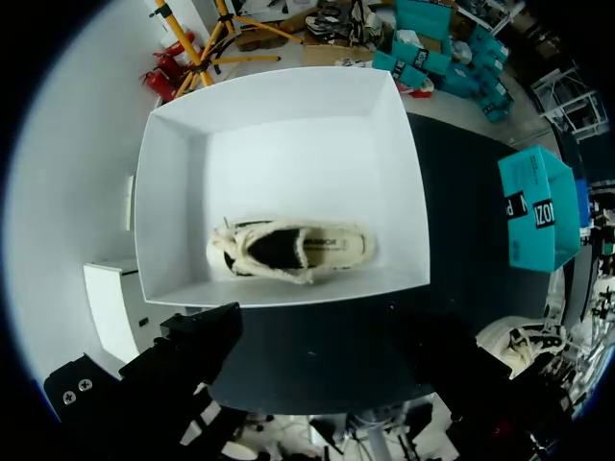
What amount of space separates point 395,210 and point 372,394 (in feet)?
1.330

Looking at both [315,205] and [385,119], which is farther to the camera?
[315,205]

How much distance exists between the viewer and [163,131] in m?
0.244

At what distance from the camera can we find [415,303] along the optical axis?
34.7 cm

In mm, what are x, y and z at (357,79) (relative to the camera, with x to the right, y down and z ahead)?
(64, -227, 223)

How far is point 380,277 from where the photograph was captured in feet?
0.888

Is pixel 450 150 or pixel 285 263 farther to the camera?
pixel 450 150

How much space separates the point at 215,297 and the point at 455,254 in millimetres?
438

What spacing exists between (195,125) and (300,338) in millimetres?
444

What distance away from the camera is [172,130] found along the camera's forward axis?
0.877 feet

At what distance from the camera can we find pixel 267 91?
9.59 inches

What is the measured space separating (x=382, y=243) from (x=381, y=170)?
0.421 feet

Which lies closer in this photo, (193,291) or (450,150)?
(193,291)

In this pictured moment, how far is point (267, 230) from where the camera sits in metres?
0.252

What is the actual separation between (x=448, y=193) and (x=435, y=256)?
0.134 meters

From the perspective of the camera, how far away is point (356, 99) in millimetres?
278

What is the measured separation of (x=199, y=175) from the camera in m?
0.339

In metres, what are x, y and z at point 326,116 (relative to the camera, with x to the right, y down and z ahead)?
(0.024, -0.226, 0.337)

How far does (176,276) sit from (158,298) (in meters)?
0.073

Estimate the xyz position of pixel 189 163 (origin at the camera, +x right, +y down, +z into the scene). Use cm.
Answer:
(-25.1, -14.7, 33.8)

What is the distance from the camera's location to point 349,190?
34.1cm
